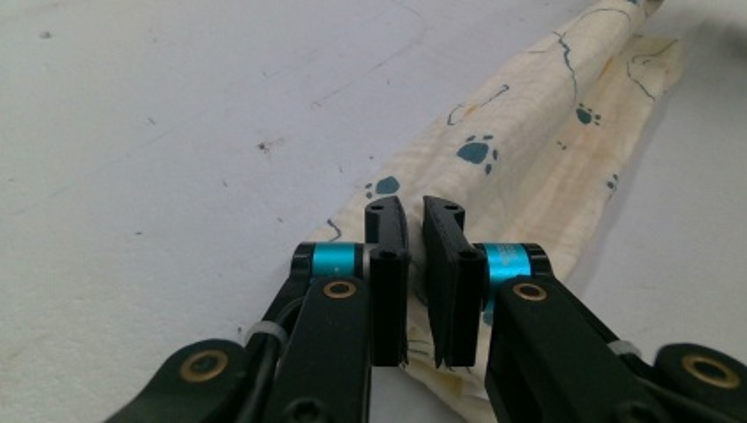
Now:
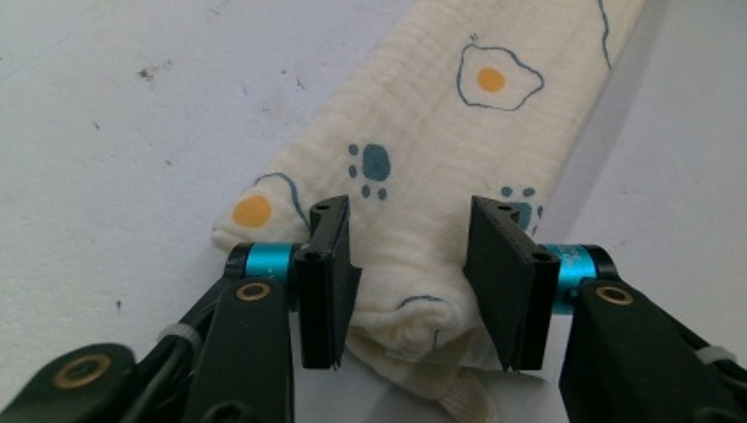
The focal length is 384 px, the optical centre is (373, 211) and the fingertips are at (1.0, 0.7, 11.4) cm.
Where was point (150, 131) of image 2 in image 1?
[266, 193]
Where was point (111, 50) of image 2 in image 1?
[237, 125]
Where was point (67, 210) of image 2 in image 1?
[200, 248]
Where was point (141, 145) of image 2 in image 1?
[259, 203]
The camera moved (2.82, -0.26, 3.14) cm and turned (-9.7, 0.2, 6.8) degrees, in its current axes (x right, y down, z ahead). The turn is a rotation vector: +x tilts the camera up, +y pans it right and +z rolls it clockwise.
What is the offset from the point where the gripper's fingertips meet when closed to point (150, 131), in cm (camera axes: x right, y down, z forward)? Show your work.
Same point in image 1: (266, 193)
Lens distortion: small
Without the rotation = (266, 193) rotated by (9.7, -0.2, -6.8) degrees = (257, 140)
Parallax in x = 257 - 150 = 107 px
Pixels from centre = 257 - 373 = -116 px
Depth = (focal length * move right - pixels from centre * move ahead) / parallax = (384 * 2.82 - (-116) * 3.14) / 107 = (1082.88 - (-364.24)) / 107 = 1447.12 / 107 = 13.5 cm
Right of the camera = (x - centre x) * depth / focal length = (150 - 373) * 13.5 / 384 = -7.8 cm
Down from the camera = (y - centre y) * depth / focal length = (131 - 211) * 13.5 / 384 = -2.8 cm
Offset = (right, down, depth) - fingertips = (-7.8, -2.8, 13.5) - (1.0, 0.7, 11.4) = (-8.8, -3.5, 2.1) cm
Between the fingers? no
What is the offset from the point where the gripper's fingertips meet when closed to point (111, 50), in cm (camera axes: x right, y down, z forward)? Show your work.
Same point in image 1: (237, 125)
Lens distortion: small
Without the rotation = (237, 125) rotated by (9.7, -0.2, -6.8) degrees = (215, 72)
Parallax in x = 215 - 111 = 104 px
Pixels from centre = 215 - 373 = -158 px
Depth = (focal length * move right - pixels from centre * move ahead) / parallax = (384 * 2.82 - (-158) * 3.14) / 104 = (1082.88 - (-496.12)) / 104 = 1579 / 104 = 15.2 cm
Right of the camera ≈ -10.5 cm
Down from the camera ≈ -6.5 cm
Offset = (right, down, depth) - fingertips = (-10.5, -6.5, 15.2) - (1.0, 0.7, 11.4) = (-11.5, -7.2, 3.8) cm
Between the fingers? no
